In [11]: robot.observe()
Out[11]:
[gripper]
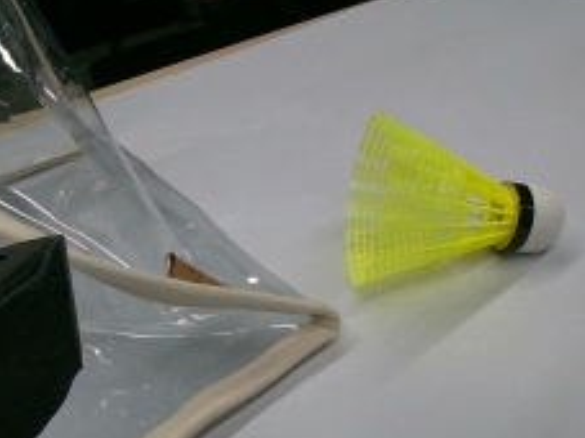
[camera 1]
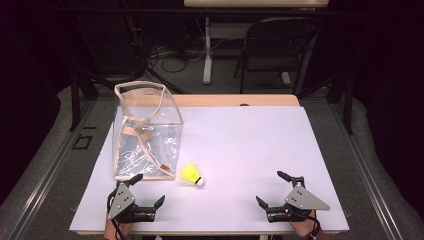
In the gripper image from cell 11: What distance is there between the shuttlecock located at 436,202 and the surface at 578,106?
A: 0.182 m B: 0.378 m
A
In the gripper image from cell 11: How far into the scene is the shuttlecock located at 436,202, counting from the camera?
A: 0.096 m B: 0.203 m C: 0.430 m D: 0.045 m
B
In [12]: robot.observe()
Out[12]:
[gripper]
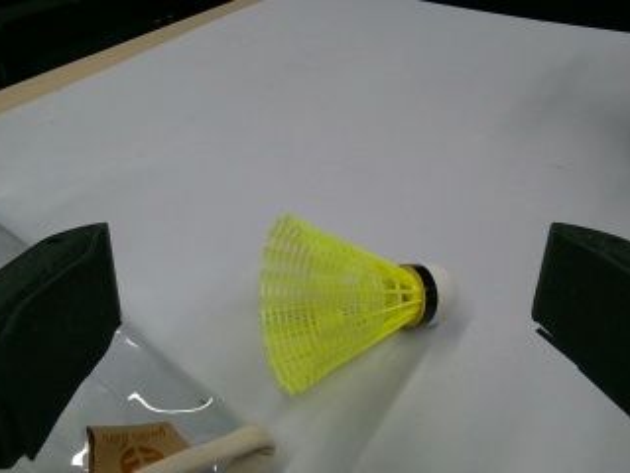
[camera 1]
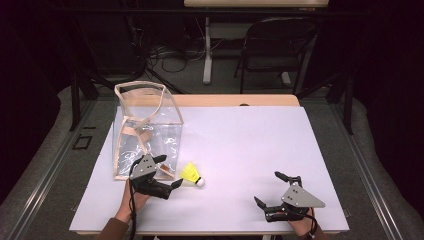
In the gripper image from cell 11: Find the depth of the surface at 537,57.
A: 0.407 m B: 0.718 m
A
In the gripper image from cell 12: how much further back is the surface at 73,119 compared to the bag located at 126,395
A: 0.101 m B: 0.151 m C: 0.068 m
B
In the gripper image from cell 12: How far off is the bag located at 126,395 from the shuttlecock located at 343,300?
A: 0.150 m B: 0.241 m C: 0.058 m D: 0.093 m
D
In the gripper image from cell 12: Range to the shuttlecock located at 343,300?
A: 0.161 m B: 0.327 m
A
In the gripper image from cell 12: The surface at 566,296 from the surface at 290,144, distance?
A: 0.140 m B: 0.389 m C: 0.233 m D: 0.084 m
C
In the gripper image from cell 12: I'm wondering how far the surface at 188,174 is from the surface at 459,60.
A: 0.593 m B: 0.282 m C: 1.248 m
B
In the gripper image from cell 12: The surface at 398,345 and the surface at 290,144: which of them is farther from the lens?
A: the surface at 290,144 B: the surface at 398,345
A
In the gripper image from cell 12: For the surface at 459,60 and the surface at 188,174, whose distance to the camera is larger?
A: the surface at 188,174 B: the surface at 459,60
B
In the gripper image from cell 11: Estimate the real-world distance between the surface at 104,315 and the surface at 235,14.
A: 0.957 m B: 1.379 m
B
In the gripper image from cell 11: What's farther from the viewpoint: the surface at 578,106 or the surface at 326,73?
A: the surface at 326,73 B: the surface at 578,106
A
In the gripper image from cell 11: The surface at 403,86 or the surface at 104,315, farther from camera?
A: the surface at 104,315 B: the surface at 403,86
B
